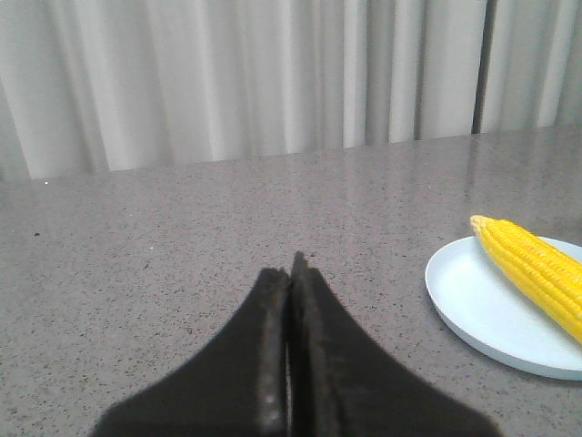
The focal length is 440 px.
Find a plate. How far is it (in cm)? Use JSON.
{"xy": [477, 302], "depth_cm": 40.1}
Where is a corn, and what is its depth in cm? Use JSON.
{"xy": [546, 275], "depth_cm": 36.7}
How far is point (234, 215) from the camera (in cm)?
59.5
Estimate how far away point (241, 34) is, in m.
0.734
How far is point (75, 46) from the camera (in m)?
0.697
